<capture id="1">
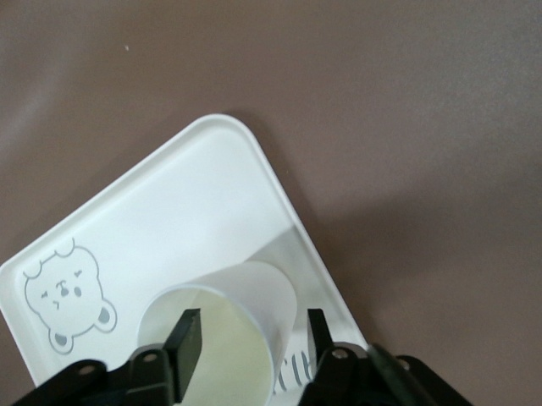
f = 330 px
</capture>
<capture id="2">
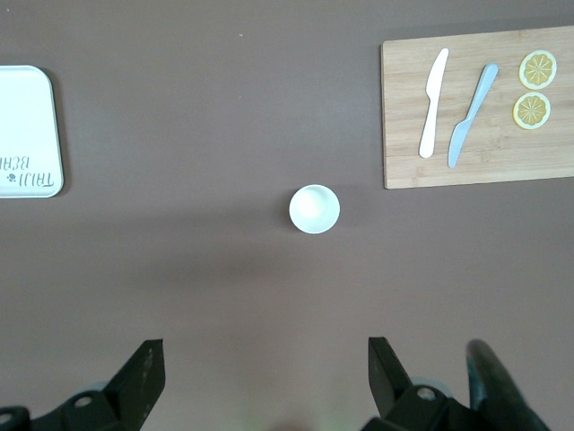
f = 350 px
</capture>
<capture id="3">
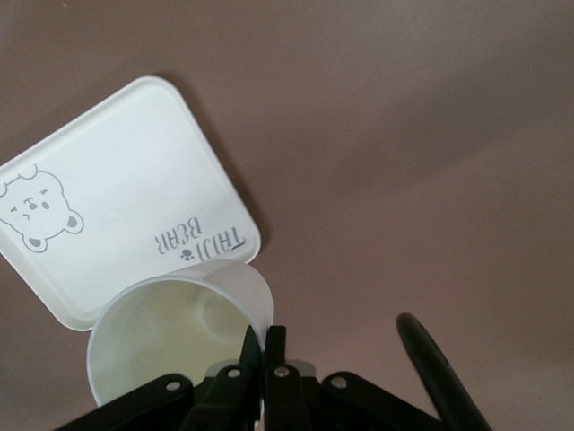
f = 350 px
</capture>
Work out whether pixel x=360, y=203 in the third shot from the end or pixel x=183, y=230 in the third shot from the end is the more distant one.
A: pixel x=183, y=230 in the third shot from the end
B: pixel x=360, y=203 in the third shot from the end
A: pixel x=183, y=230 in the third shot from the end
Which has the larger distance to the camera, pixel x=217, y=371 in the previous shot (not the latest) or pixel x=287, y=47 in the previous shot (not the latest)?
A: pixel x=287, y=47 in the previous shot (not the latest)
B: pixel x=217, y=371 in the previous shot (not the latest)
B: pixel x=217, y=371 in the previous shot (not the latest)
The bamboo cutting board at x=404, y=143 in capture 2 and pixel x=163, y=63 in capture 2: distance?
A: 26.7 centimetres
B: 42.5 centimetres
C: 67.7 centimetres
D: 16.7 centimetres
B: 42.5 centimetres
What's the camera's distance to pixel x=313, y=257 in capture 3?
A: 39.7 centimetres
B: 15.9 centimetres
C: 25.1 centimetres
A: 39.7 centimetres
